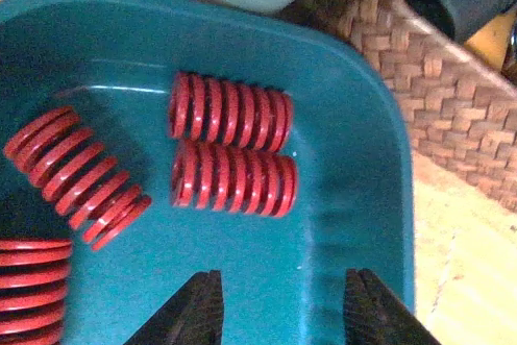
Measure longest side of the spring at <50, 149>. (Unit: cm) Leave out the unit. 5.1
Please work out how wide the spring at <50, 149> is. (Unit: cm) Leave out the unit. 2.8
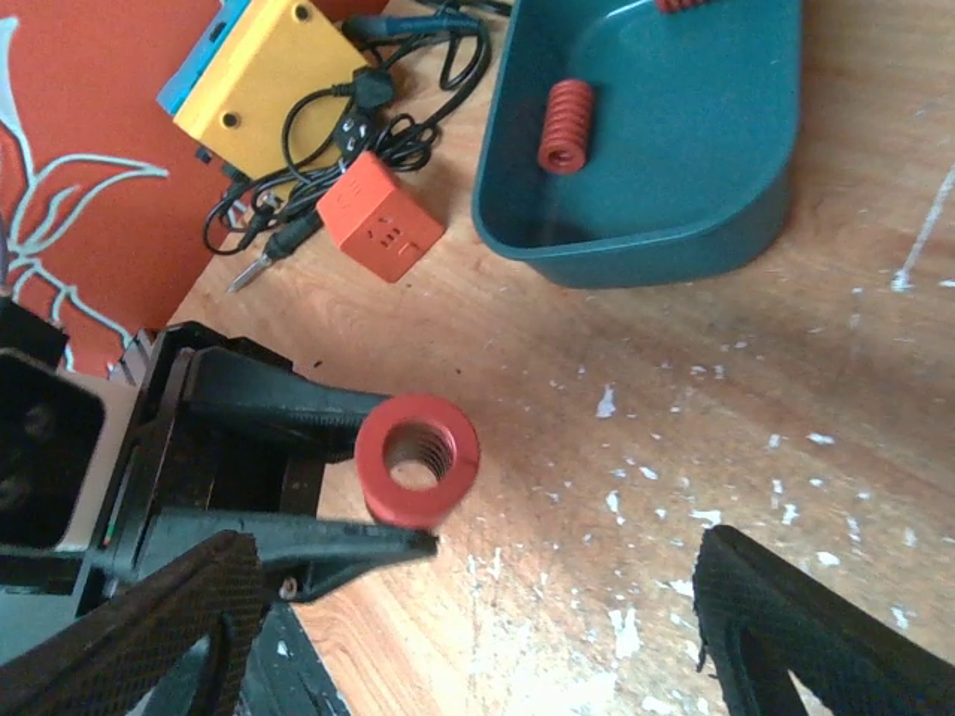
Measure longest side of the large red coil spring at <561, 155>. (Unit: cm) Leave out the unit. 6.0
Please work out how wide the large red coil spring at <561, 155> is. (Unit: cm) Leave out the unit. 2.8
